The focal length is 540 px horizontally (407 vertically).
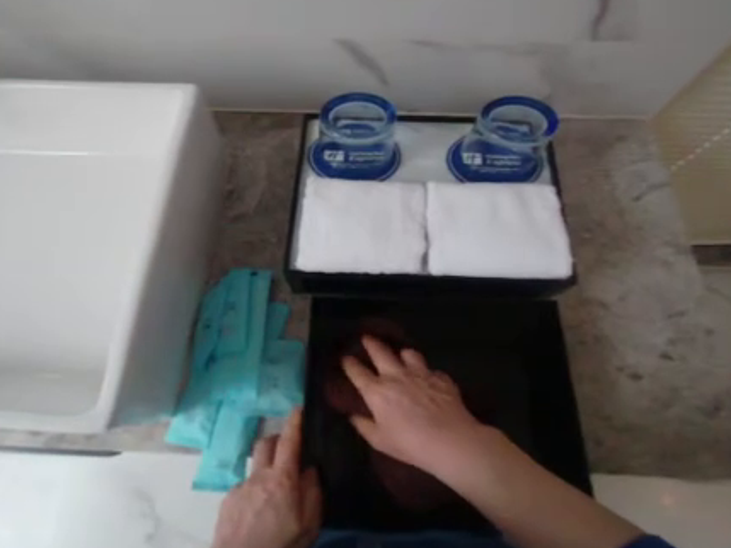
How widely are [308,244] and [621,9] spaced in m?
0.41

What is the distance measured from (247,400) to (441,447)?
189mm

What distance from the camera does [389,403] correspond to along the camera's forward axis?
1.479 ft

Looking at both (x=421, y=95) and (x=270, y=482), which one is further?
(x=421, y=95)

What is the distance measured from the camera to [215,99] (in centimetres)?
59.9

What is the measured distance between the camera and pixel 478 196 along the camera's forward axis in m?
0.48

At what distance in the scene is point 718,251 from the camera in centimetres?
152.0

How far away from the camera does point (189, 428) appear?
52.0cm

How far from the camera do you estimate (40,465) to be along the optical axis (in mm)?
1175

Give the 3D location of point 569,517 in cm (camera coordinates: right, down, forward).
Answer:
(11.5, 18.2, 35.3)

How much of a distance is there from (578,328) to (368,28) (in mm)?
458

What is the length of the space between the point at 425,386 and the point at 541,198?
9.22 inches

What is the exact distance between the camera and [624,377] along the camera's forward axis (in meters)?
0.56

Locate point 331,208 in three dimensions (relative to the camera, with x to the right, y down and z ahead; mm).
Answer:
(-31, -79, 464)

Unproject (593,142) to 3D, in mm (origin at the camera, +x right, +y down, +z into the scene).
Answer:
(273, -215, 647)

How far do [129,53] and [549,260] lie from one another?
1.635 feet

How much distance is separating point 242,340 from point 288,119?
0.38 metres

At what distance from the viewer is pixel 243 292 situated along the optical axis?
55.1 centimetres

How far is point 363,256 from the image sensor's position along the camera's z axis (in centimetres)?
46.1
